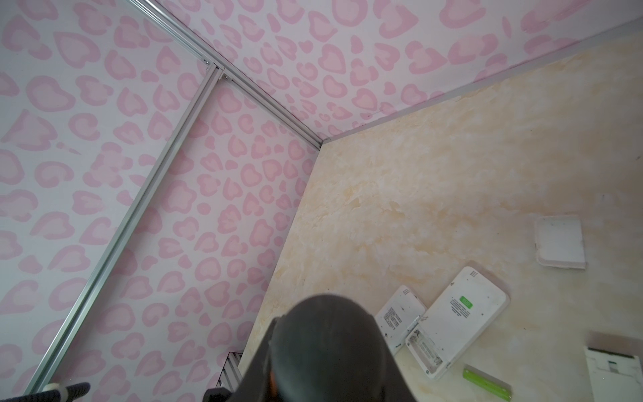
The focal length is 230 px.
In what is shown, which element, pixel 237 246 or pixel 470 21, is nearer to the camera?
pixel 470 21

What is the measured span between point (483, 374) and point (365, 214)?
0.309 m

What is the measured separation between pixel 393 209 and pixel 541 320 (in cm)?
25.3

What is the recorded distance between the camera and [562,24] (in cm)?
33.1

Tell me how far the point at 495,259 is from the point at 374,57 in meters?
0.429

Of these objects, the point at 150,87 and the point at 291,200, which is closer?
the point at 150,87

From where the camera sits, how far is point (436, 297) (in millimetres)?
329

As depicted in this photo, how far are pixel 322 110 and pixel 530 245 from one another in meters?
0.601

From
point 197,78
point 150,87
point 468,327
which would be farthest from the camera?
point 197,78

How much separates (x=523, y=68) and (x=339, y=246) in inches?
17.78

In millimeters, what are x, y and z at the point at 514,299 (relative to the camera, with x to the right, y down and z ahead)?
(229, 107, 263)

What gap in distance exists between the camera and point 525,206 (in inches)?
11.52

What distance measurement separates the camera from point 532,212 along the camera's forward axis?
285 mm

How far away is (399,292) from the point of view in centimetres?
36.0

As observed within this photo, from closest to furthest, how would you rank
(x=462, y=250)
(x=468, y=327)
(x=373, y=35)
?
(x=468, y=327)
(x=462, y=250)
(x=373, y=35)

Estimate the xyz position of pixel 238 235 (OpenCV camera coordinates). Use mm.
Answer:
(-262, 101, 728)

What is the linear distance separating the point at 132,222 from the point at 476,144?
29.75 inches

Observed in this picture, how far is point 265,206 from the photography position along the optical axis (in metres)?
0.779

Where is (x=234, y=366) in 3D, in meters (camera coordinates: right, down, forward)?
(-0.247, 0.445, 0.649)

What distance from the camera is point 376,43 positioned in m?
0.462

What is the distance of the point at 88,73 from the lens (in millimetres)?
526

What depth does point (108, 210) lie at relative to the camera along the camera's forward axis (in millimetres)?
548

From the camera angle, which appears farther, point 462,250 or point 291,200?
point 291,200
